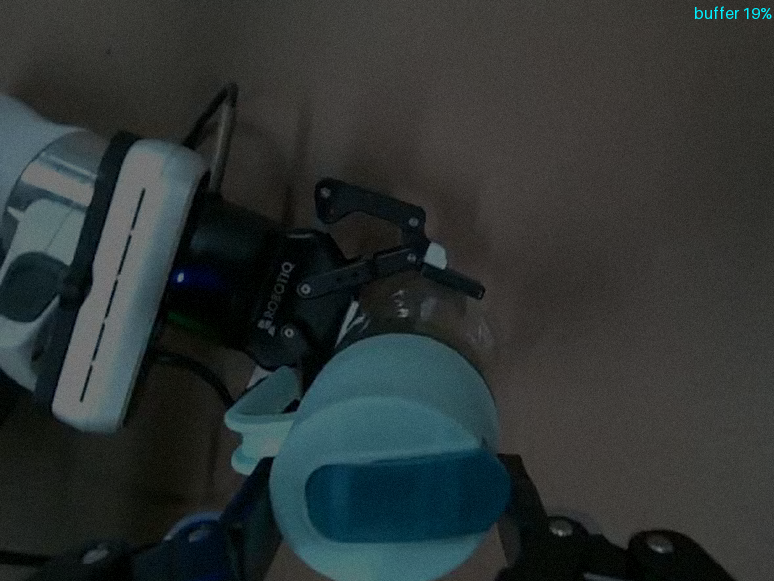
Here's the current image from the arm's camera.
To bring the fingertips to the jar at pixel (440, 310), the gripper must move 0.017 m to the right, 0.034 m up and 0.100 m forward.
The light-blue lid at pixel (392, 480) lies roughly 0.034 m from the fingertips.
